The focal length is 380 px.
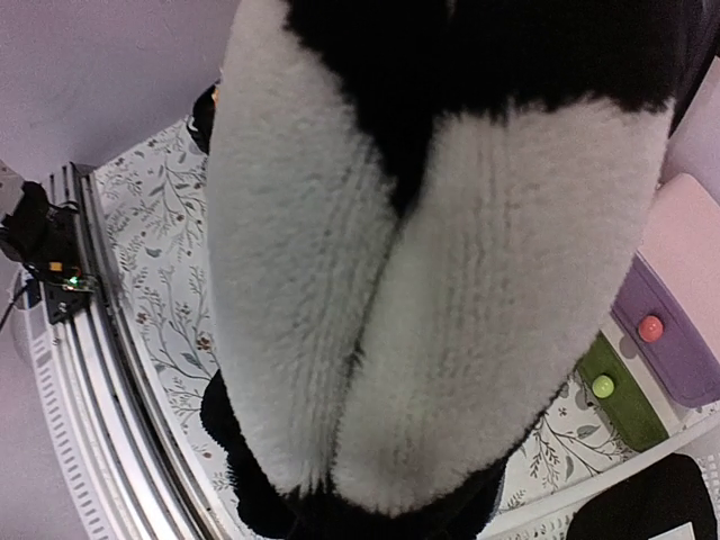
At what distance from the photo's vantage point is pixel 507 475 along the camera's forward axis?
327mm

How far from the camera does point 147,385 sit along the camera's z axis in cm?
36.6

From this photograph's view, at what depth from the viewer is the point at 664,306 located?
26.3cm

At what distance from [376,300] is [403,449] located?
26mm

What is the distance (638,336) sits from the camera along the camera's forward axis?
300mm

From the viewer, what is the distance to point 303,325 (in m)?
0.062

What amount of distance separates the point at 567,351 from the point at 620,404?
37.5cm

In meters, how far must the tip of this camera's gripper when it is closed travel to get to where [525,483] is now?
0.325

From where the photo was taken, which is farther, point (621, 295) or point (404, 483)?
point (621, 295)

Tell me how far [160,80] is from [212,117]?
0.271 m

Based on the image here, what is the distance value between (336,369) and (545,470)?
377mm

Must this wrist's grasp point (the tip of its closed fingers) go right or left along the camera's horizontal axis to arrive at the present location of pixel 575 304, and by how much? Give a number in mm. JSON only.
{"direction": "right", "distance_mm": 31}

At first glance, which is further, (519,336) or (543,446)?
(543,446)

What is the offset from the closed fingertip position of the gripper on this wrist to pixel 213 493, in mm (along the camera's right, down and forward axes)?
(-149, 171, 222)

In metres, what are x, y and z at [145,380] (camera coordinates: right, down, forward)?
(-0.241, 0.126, 0.368)

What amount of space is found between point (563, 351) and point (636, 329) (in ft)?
1.118

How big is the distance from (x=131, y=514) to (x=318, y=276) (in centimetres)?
42.0

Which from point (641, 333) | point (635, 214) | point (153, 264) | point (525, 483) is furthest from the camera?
point (153, 264)

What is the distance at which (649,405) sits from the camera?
11.06 inches

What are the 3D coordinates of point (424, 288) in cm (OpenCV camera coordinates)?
(0.9, 0.3, 5.7)

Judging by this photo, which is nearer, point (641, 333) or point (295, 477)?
point (295, 477)

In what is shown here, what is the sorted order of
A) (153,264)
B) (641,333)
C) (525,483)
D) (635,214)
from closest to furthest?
1. (635,214)
2. (641,333)
3. (525,483)
4. (153,264)

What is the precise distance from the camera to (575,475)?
0.320 m

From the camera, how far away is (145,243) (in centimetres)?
45.3

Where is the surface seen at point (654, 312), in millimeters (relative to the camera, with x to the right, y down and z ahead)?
(264, 40, 276)

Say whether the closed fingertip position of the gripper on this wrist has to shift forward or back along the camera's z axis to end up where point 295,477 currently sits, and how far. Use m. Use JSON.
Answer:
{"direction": "back", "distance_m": 0.027}

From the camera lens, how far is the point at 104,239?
1.500 ft
